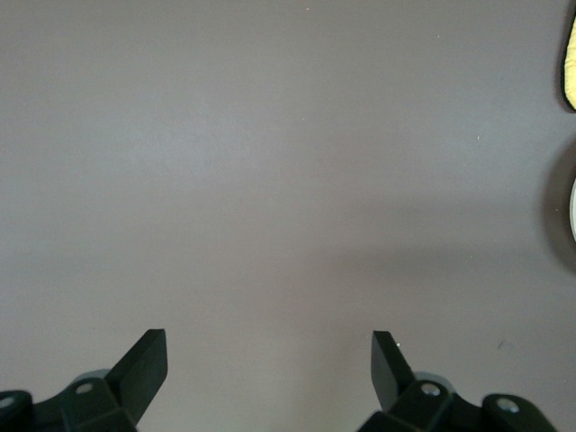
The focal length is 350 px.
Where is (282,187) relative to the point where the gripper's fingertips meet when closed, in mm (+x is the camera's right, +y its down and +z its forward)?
(-5, -119, 448)

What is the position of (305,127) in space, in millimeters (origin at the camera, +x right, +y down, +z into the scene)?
(25, -158, 596)

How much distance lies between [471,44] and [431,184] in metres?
0.235

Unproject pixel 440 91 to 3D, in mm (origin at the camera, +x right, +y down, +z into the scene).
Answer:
(251, -216, 581)

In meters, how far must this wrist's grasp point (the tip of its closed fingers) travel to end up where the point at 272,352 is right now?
0.527

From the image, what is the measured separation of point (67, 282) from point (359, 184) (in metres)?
0.572

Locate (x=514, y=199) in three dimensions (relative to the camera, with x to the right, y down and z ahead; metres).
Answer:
(0.389, -0.036, 0.602)

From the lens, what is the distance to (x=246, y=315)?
2.127ft

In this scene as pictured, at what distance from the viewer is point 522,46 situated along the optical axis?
0.567 metres

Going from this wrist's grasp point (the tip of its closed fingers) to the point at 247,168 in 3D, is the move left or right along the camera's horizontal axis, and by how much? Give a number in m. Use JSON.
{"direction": "left", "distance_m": 0.066}

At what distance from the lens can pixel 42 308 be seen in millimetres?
661

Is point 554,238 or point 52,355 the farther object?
point 52,355

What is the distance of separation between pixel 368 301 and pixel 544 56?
0.503m

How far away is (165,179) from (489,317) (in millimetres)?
637

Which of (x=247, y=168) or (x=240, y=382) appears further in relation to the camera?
(x=240, y=382)

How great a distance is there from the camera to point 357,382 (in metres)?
0.659

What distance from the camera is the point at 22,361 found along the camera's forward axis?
0.678 meters

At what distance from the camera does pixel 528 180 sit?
1.957 ft

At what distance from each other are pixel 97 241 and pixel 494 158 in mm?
722

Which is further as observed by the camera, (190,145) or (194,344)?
(194,344)

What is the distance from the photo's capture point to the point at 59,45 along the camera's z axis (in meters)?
0.593

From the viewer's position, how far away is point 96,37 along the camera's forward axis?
1.934 feet

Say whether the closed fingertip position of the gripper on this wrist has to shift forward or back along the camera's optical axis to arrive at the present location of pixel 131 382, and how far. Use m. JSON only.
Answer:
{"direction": "back", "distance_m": 0.044}

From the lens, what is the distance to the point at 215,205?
622mm

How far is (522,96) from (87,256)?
815mm
